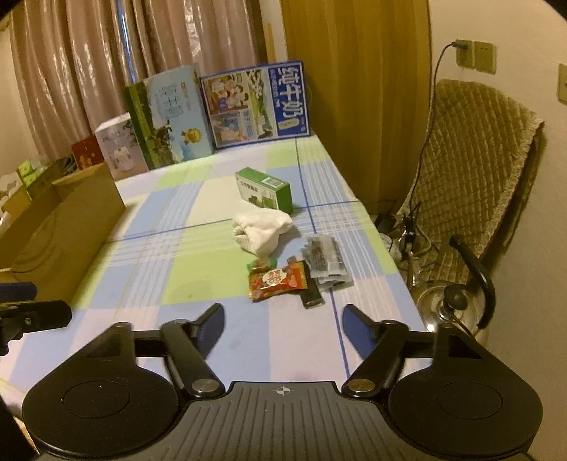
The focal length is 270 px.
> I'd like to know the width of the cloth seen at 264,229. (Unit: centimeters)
6.8 cm, roughly.
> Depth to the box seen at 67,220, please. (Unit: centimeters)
Roughly 35.3 cm from the viewpoint.
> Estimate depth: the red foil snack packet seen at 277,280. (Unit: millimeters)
Looks like 316 mm.
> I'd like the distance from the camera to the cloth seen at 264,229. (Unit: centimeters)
About 36.2 cm.
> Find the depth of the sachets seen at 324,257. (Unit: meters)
Looks like 0.320 m.
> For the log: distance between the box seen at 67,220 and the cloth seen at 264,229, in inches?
Around 14.1 in.
